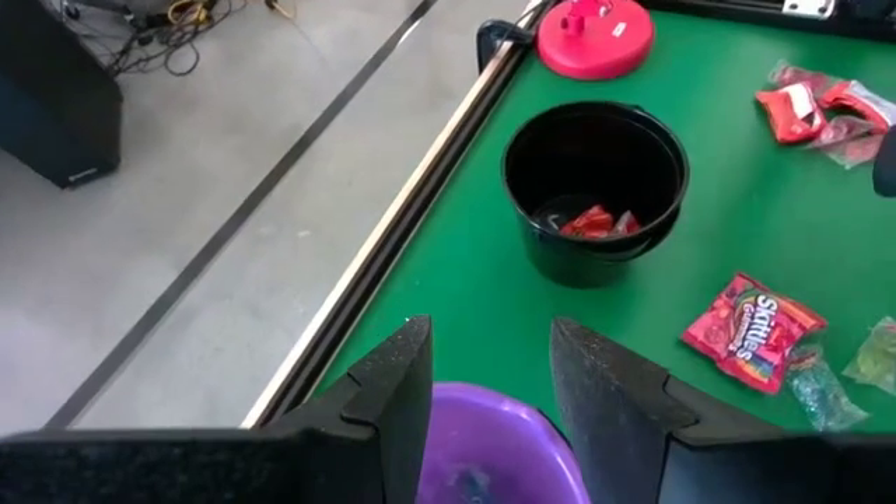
If the black cup at 592,154 were nudged slightly to the right in the image, would the gap between it and the red pack at 753,324 in the photo shrink?
Yes
Which of the red pack at 753,324 or the purple cup at 499,459 has the larger y coordinate if y increases downward in the image?
The purple cup
If the gripper drifted off the red pack at 753,324 and ended up over the black cup at 592,154, which way did it drift, right or left?
Left
